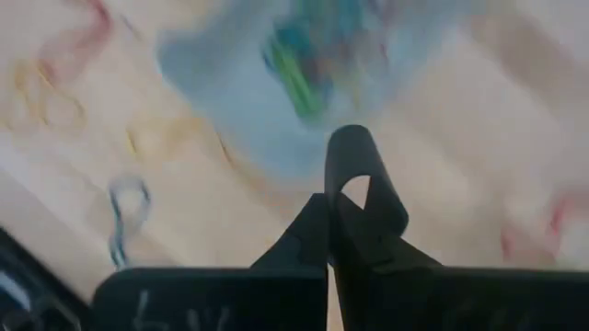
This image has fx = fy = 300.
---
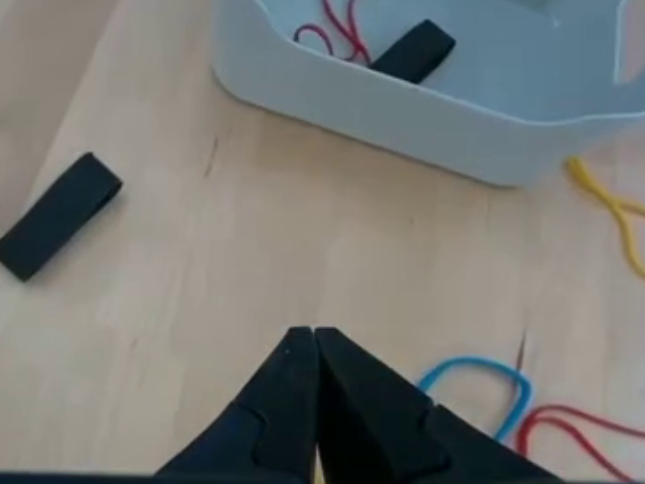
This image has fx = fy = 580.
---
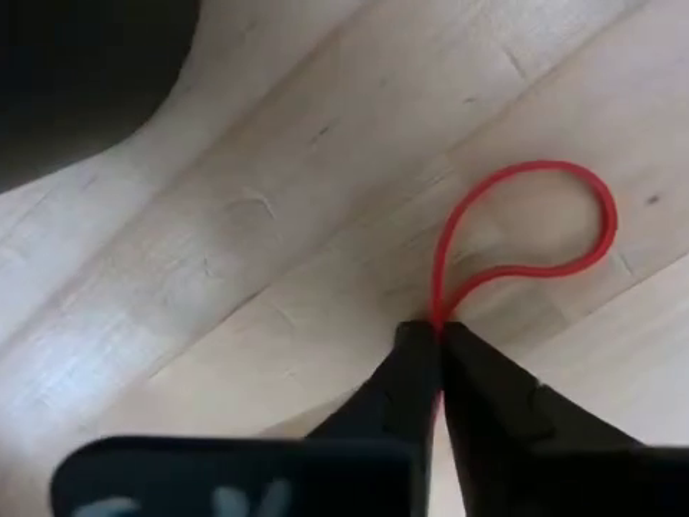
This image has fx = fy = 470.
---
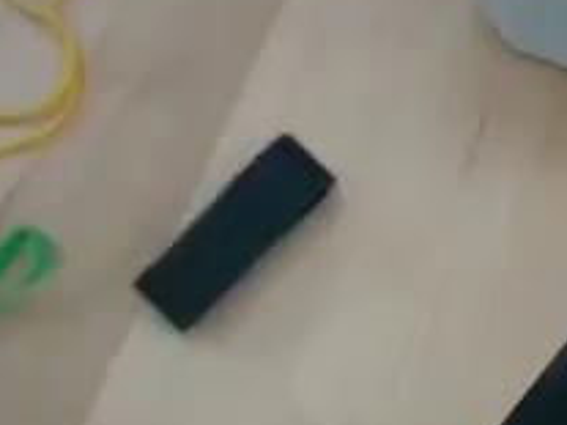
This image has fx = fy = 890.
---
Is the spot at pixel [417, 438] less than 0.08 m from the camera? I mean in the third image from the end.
Yes
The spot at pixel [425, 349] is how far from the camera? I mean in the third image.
0.086 m
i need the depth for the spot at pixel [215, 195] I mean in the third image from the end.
0.266 m
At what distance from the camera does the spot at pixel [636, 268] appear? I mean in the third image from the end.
0.313 m
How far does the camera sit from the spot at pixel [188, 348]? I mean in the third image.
0.097 m
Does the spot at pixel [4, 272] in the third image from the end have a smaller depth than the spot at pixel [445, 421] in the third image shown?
No
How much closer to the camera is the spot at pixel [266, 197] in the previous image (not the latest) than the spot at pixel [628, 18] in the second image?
0.243 m
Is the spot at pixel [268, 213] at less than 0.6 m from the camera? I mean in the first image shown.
Yes
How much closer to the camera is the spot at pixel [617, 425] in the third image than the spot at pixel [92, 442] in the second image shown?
0.125 m
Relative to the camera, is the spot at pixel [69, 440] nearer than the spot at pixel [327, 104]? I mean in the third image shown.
No
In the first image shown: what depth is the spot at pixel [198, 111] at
0.275 m
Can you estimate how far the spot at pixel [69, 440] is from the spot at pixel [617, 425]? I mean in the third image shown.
0.118 m
